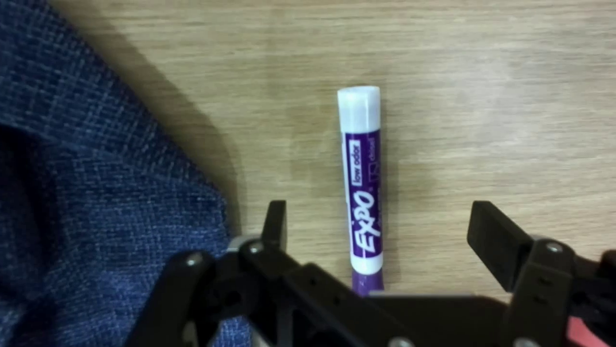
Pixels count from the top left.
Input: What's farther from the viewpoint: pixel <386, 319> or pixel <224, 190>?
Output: pixel <224, 190>
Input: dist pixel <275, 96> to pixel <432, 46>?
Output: 74 millimeters
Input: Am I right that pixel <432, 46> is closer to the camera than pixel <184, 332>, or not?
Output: no
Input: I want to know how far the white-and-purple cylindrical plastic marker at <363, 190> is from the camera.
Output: 162 millimeters
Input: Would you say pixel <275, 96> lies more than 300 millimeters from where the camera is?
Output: no
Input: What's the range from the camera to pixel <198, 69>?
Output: 157 millimeters
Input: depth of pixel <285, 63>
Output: 158 millimeters
